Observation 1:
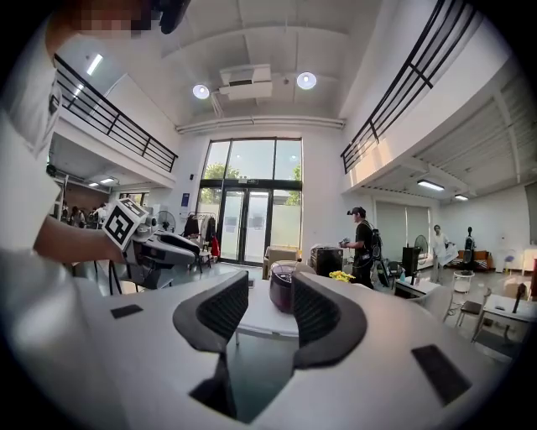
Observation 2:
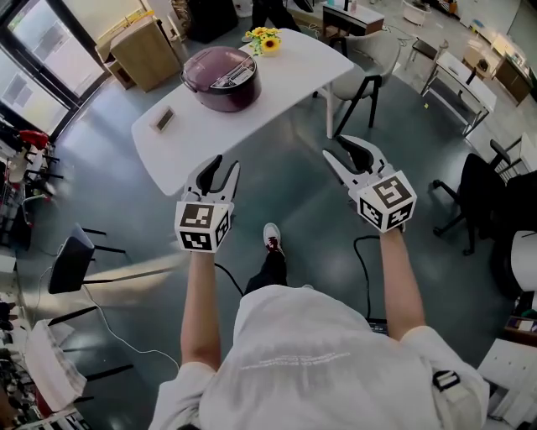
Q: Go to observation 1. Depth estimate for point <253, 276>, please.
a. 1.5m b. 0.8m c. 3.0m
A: c
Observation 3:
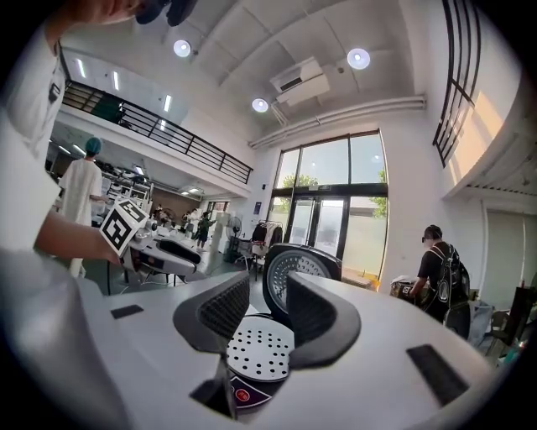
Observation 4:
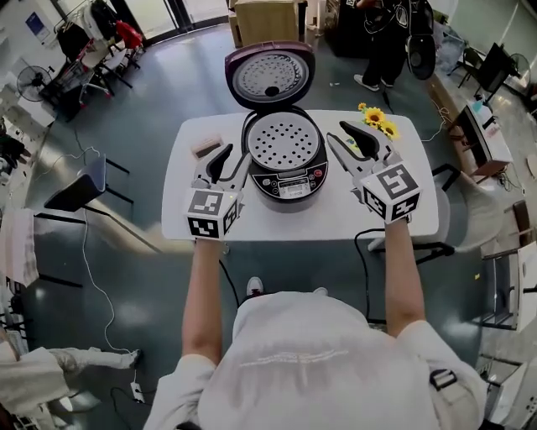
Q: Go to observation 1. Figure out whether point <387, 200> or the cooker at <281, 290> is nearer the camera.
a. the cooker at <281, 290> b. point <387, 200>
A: a
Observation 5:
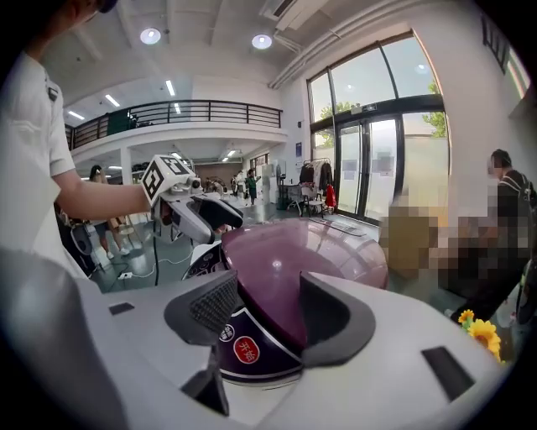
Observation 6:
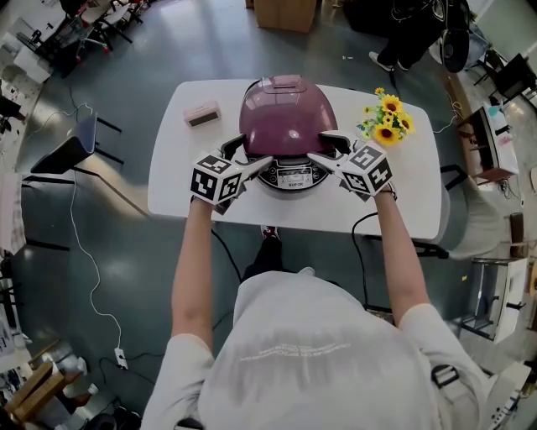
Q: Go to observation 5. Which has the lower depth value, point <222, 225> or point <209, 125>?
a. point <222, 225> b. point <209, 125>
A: a
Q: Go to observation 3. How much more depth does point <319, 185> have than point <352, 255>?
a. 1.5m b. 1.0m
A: b
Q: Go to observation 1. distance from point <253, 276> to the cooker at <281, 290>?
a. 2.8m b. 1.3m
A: a
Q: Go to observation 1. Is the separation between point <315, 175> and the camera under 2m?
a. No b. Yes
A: a
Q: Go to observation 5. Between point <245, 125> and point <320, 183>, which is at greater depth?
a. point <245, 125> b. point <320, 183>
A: a
